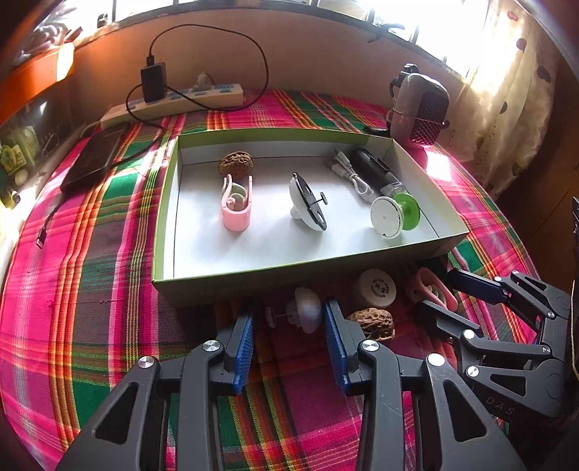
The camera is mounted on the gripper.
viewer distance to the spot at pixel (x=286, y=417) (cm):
9
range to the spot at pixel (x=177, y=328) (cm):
11
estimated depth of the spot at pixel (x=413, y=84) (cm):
22
